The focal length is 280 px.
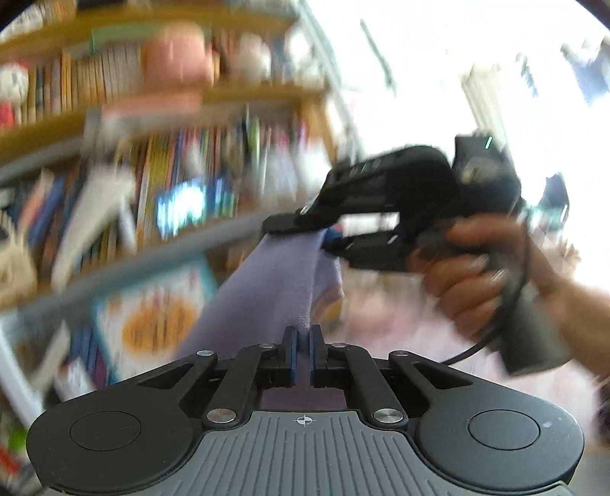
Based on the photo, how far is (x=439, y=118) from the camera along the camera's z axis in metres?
1.909

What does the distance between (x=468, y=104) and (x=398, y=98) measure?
141.3 centimetres

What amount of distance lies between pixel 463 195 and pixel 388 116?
163.4 cm

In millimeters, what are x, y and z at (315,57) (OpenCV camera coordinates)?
(31, -690, 778)

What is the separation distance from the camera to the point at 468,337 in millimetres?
151

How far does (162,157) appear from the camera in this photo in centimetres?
51.4

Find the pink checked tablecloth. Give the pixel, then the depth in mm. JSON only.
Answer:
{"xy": [400, 327], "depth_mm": 543}

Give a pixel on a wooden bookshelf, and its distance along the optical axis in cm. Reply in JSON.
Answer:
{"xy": [254, 96], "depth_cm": 61.3}

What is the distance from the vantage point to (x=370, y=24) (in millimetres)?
1590

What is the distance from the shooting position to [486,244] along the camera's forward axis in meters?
0.154

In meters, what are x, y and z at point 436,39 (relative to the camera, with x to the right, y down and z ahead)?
(1.314, -2.253, 1.989)

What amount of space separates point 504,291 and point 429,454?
0.131 metres

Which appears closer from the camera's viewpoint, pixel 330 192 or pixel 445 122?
pixel 330 192

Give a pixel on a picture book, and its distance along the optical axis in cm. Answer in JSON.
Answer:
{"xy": [153, 320], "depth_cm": 44.0}

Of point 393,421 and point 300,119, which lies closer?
point 393,421

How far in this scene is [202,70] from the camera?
464mm

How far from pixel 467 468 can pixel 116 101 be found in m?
0.572

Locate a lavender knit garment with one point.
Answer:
[275,282]

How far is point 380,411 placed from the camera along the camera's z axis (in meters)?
0.061

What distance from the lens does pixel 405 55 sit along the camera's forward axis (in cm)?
176.5

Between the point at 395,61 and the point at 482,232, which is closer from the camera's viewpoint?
the point at 482,232
